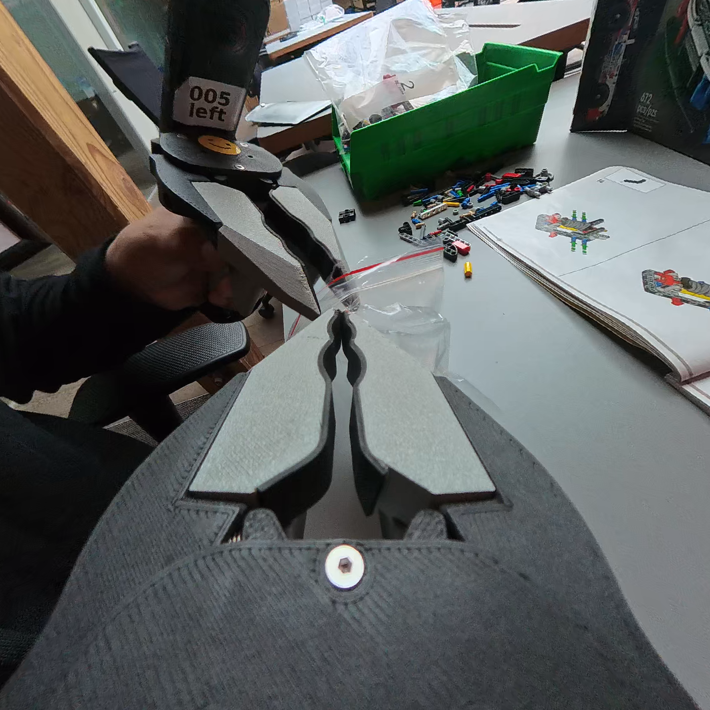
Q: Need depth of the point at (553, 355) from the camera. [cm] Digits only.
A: 26.3
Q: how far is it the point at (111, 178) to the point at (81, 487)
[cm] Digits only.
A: 77.8
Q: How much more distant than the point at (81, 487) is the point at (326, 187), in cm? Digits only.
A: 35.0
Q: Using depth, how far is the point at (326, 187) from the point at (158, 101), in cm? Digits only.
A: 81.3
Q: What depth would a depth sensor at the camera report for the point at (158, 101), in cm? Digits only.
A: 94.5
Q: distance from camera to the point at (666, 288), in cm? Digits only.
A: 26.7
